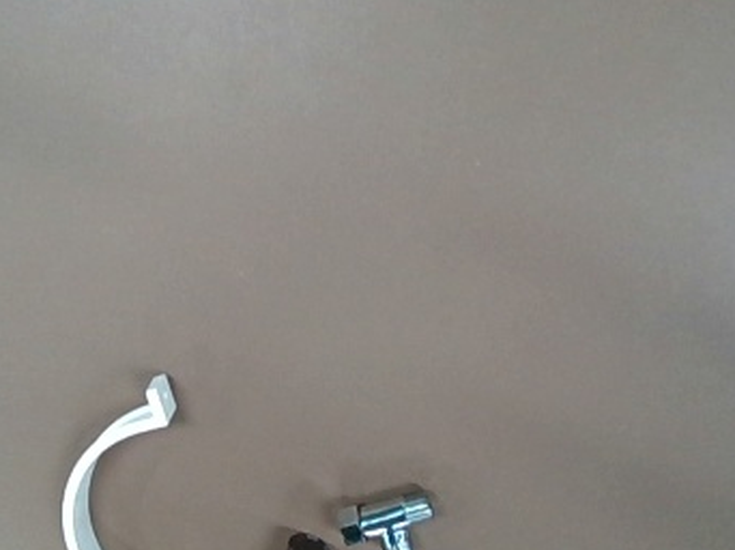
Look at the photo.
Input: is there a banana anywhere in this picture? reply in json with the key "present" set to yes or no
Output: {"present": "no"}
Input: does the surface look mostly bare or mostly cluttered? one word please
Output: bare
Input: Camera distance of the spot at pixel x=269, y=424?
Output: 0.525 metres
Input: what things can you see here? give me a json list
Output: ["white curved plastic piece", "shiny chrome t-shaped fitting", "dark object cut off at the bottom edge"]
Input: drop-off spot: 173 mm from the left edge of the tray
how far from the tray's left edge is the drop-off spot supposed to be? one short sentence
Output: the drop-off spot is 173 mm from the tray's left edge.
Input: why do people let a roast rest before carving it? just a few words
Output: so it keeps its juices
